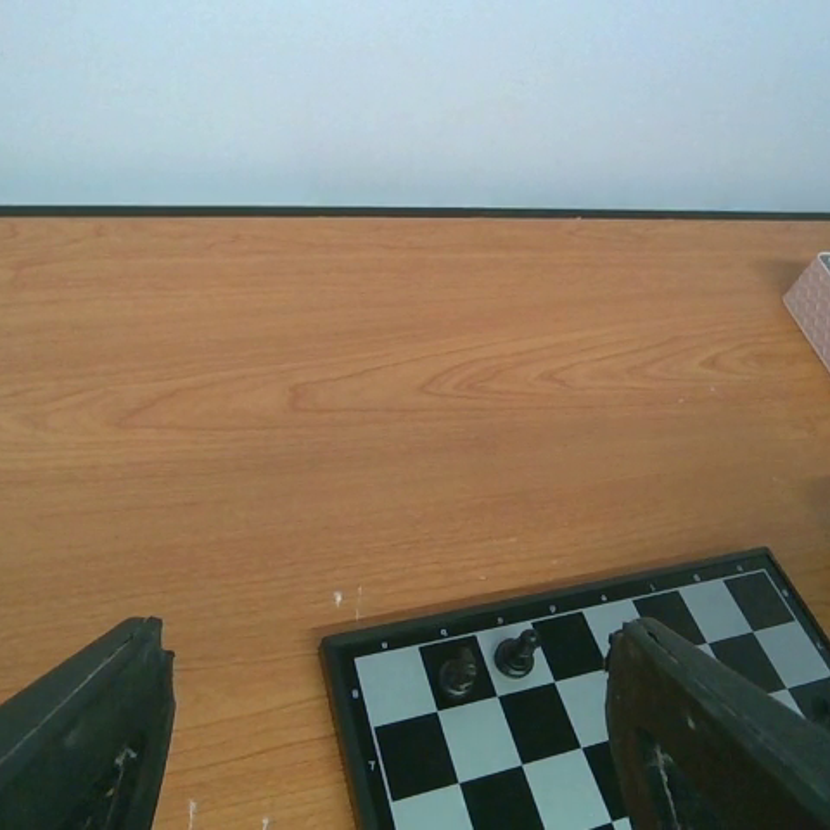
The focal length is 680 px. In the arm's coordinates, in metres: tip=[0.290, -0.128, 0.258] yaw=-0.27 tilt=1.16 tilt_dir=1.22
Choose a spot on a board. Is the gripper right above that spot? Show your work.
Board: at (516, 753)
Where the gripper would land: below the picture
Gap right in the picture ~ 0.101 m
Gap up in the picture ~ 0.052 m
Picture right, in the arm's axes = (cos(yaw), sin(yaw)) = (cos(-0.27), sin(-0.27)) = (0.964, -0.267)
Picture up, in the arm's axes = (-sin(yaw), cos(yaw)) = (0.267, 0.964)
Move = gap right * picture right + gap up * picture up = 0.101 * (0.964, -0.267) + 0.052 * (0.267, 0.964) = (0.111, 0.023) m
Goal = tip + move = (0.290, -0.128) + (0.111, 0.023) = (0.401, -0.105) m
Length of the move = sqrt(0.111**2 + 0.023**2) = 0.113 m
Lined up (within 0.02 m)? 0.113 >= 0.02, so no
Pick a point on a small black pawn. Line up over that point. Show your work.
Small black pawn: at (459, 673)
Where the gripper would land: below the picture
Gap right in the picture ~ 0.074 m
Gap up in the picture ~ 0.086 m
Picture right, in the arm's axes = (cos(yaw), sin(yaw)) = (cos(-0.27), sin(-0.27)) = (0.964, -0.267)
Picture up, in the arm's axes = (-sin(yaw), cos(yaw)) = (0.267, 0.964)
Move = gap right * picture right + gap up * picture up = 0.074 * (0.964, -0.267) + 0.086 * (0.267, 0.964) = (0.094, 0.063) m
Goal = tip + move = (0.290, -0.128) + (0.094, 0.063) = (0.384, -0.065) m
Length of the move = sqrt(0.094**2 + 0.063**2) = 0.113 m
Lined up before the move (within 0.02 m)? 0.113 >= 0.02, so no
